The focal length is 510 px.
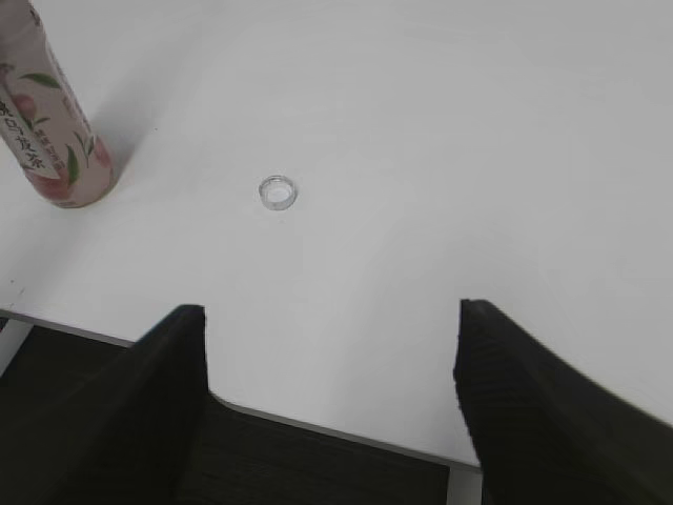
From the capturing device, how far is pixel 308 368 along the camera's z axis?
361 mm

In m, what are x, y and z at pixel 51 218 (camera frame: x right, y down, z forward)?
(-0.242, -0.013, 0.436)

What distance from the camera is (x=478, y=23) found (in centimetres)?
57.8

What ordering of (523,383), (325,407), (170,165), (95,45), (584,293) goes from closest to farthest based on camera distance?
(523,383), (325,407), (584,293), (170,165), (95,45)

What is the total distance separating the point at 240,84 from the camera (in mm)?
527

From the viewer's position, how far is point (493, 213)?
43.3cm

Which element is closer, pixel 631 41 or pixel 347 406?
pixel 347 406

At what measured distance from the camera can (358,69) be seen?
0.538 metres

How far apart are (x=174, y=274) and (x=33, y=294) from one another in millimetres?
105

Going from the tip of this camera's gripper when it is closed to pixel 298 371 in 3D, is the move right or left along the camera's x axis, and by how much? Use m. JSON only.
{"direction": "left", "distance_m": 0.027}

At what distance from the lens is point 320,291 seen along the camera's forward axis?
39.4 centimetres

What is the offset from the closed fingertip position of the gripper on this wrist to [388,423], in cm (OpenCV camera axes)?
(3.3, 9.9, 21.9)

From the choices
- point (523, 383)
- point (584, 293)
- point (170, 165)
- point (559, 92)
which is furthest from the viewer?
point (559, 92)

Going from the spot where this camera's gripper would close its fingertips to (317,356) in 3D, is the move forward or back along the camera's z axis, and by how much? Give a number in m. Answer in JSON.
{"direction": "forward", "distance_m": 0.244}

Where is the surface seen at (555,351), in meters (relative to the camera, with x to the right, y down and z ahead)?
(0.152, 0.083, 0.365)

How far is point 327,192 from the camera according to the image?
44.8 centimetres

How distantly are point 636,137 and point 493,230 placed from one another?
0.179 metres

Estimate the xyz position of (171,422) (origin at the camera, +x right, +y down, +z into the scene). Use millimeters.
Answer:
(-31, 35, 97)

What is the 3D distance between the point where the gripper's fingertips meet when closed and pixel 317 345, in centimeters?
25.5

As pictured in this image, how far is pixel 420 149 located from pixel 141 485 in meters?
0.421

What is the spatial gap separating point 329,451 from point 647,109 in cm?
80.4

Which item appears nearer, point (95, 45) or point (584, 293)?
point (584, 293)

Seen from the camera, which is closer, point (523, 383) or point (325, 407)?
point (523, 383)

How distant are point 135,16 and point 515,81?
42.7 cm

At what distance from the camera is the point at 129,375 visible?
8.6 centimetres

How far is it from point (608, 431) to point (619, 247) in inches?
15.37

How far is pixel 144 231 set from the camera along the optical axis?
1.401 feet
